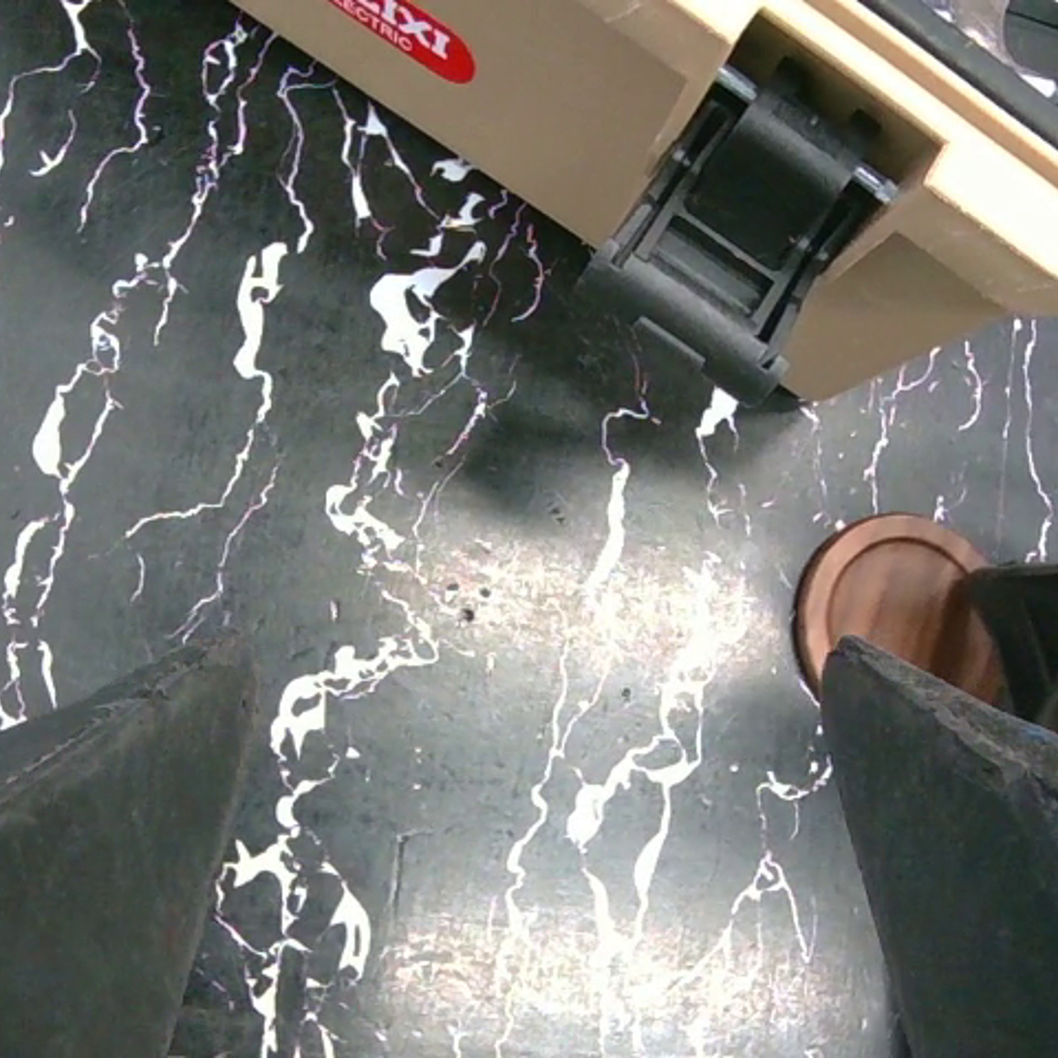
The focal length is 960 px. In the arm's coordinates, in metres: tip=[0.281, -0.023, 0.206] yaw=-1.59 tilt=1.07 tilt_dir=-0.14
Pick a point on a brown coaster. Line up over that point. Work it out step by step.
Brown coaster: pixel (876, 594)
Spot straight below the gripper: (428, 685)
Error right in the image ≈ 0.172 m
Error up in the image ≈ 0.035 m
Image right, in the arm's axes = (cos(yaw), sin(yaw)) = (cos(-1.59), sin(-1.59)) = (-0.019, -1.000)
Image up, in the arm's axes = (-sin(yaw), cos(yaw)) = (1.000, -0.019)
Move = error right * image right + error up * image up = 0.172 * (-0.019, -1.000) + 0.035 * (1.000, -0.019) = (0.032, -0.173) m
Goal = tip + move = (0.281, -0.023) + (0.032, -0.173) = (0.313, -0.196) m
Distance to move = sqrt(0.032^2 + (-0.173)^2) = 0.176 m
Already lined up (within 0.02 m)? 0.176 >= 0.02, so no
